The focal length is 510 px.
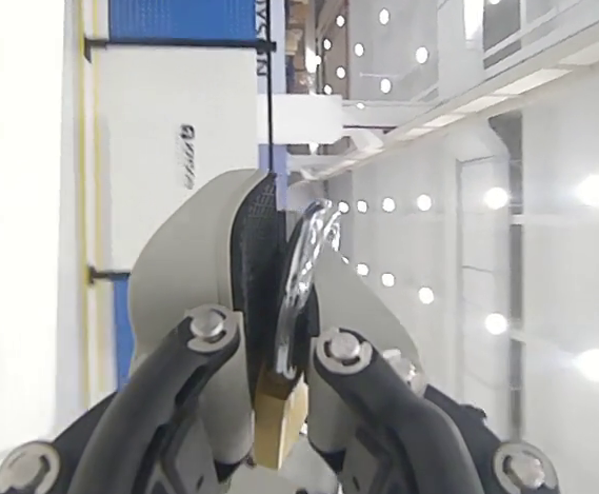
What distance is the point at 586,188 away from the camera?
281.08 inches

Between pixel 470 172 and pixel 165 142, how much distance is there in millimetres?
6662

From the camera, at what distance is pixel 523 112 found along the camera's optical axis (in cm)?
798.9

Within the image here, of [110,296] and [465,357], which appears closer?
[110,296]

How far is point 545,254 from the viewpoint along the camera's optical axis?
25.080ft

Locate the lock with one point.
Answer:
(278, 421)

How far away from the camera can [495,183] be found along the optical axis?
8230 millimetres

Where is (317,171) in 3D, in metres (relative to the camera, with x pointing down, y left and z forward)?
(-1.528, -0.361, 10.131)

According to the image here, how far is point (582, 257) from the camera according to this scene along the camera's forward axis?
23.522 ft

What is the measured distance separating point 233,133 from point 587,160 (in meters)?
6.050

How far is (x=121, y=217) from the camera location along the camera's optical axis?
10.513 feet

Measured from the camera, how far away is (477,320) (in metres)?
8.586

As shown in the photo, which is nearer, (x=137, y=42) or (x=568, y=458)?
(x=137, y=42)

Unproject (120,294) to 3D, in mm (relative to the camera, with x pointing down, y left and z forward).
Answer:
(310, 1173, 3284)

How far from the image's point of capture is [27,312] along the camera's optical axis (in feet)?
1.817

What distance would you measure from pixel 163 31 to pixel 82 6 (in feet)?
1.647

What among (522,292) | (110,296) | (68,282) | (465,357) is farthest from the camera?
(465,357)

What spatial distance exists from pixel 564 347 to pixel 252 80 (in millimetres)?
6392
